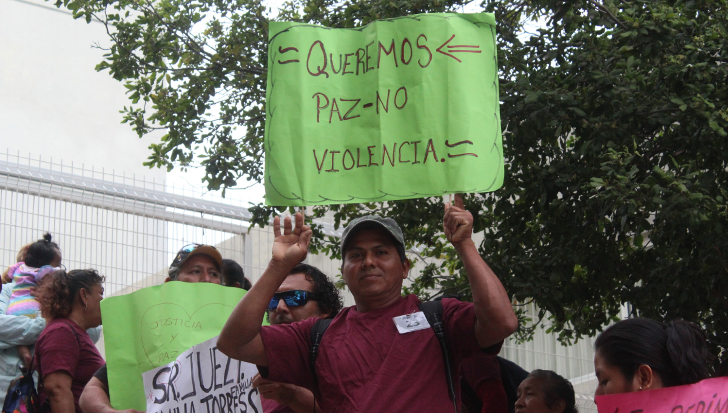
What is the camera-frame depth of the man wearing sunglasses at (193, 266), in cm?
453.9
